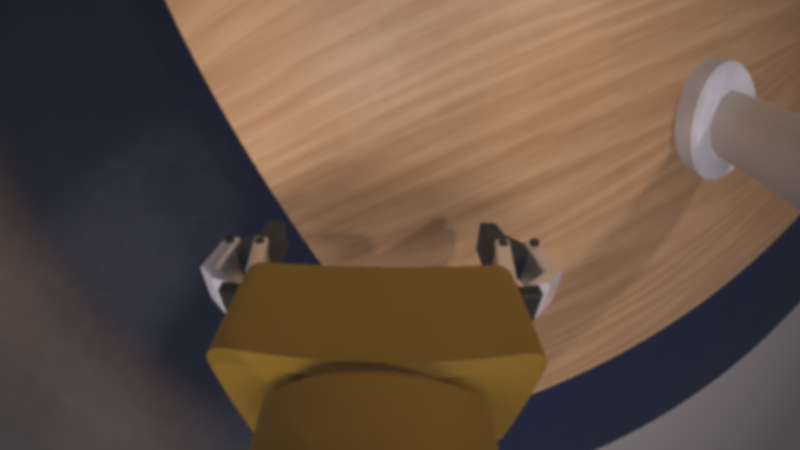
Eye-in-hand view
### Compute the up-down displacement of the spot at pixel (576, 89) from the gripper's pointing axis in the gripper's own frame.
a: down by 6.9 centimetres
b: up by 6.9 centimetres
b

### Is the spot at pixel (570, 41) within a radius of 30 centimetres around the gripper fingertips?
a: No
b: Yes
b

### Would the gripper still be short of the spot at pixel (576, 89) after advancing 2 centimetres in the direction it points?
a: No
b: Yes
b

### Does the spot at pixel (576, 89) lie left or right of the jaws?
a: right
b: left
a

